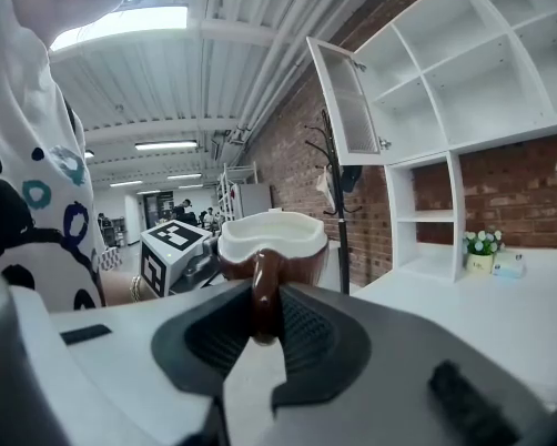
Estimate the distance between the camera and the point at 408,212. Say it as you would aloud.
Seventy-six centimetres.
Estimate the distance between the camera and the point at 224,292. Say it as you would aloud.
Nine centimetres.
Estimate the distance between the camera and the point at 380,104. Say it as you would aloud.
Sixty-six centimetres.
Estimate the distance between the camera and the point at 277,162. Say it as you would aloud.
Two hundred forty-one centimetres.
Estimate the distance between the camera and the point at 205,120. Say it as you would aloud.
Two hundred sixty-five centimetres.
Estimate the distance between the camera and the point at 277,172. Say it as you would aloud.
Two hundred forty-six centimetres.
The point at 169,192: more than 1000 centimetres from the lens or not?
No.
